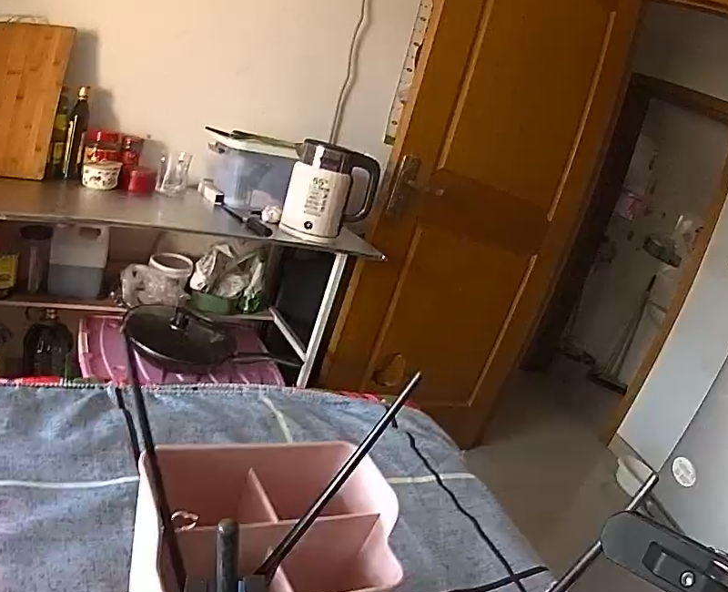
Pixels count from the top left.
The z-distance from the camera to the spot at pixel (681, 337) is 2.60 m.
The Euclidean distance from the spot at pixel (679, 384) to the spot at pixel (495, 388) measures 1.25 m.
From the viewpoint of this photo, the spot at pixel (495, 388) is 2.09 m away.
